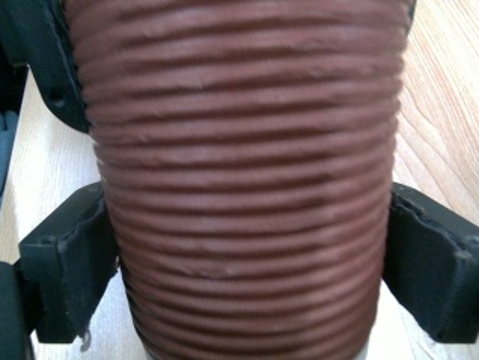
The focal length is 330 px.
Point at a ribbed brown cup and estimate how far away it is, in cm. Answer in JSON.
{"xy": [240, 89], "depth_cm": 4.8}
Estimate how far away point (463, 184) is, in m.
0.169
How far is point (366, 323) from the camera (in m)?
0.070
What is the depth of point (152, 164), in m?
0.055
